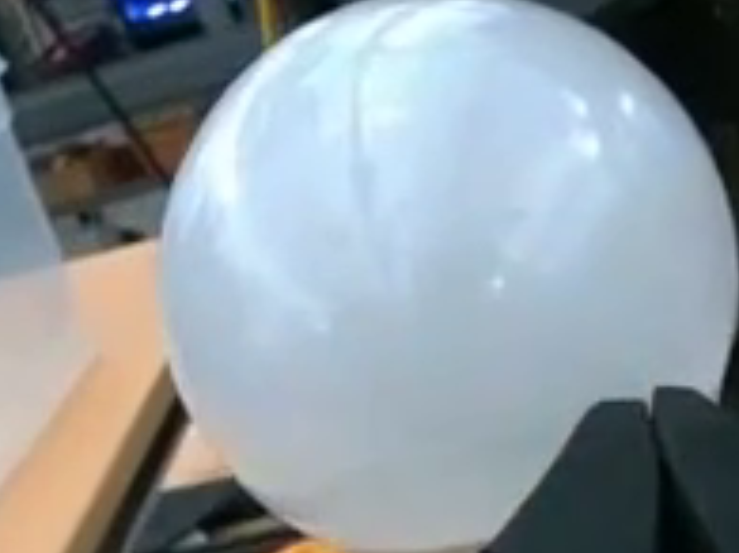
**whats closer to the camera point (600, 350) or point (661, 445)**
point (661, 445)

**Point (377, 89) vs point (104, 486): is the first one nearer the camera?**
yes

**Between point (111, 365) and point (274, 263), what's closest to the camera?**
point (274, 263)

